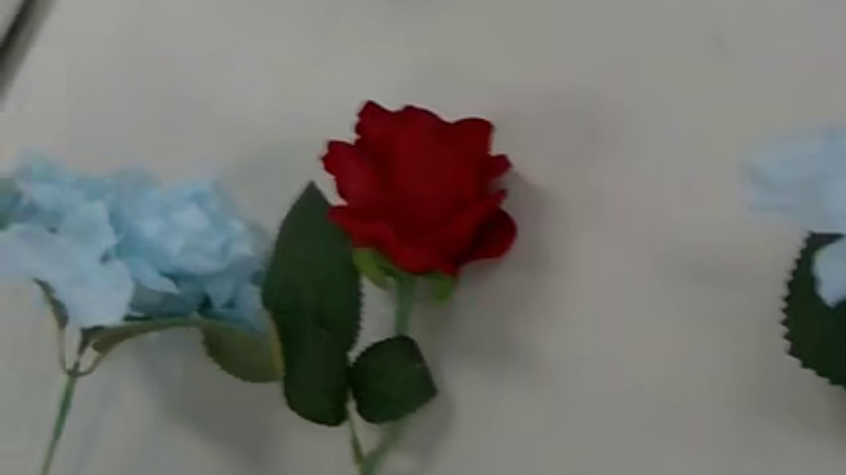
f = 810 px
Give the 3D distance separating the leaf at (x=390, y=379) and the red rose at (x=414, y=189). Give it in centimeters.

7.9 cm

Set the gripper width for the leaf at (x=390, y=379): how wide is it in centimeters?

3.3 cm

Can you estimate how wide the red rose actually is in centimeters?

6.6 cm

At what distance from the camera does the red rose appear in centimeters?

30.4 cm

